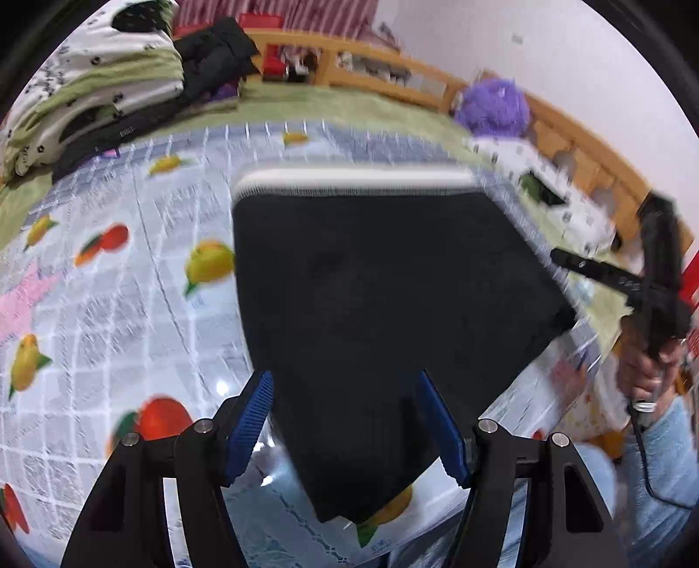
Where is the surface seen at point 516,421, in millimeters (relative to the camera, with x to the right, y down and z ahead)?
(167, 115, 204)

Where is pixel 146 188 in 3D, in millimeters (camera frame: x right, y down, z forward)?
(-279, -162, 276)

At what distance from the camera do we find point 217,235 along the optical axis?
0.258m

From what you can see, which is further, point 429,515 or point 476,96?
point 476,96

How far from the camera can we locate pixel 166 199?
0.274 meters

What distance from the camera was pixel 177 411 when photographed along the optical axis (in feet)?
0.499

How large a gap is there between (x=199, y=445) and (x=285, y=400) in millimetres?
88

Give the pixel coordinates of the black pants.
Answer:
(385, 306)

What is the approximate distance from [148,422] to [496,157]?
1123 millimetres

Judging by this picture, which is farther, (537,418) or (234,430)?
(537,418)

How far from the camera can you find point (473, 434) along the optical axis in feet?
0.230

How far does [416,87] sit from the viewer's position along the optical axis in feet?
4.630

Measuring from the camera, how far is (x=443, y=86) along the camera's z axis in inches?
37.28

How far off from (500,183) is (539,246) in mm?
173

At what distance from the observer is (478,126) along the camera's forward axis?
932mm

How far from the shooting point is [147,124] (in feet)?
1.230

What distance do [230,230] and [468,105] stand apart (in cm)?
130.3

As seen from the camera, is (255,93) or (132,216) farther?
(255,93)
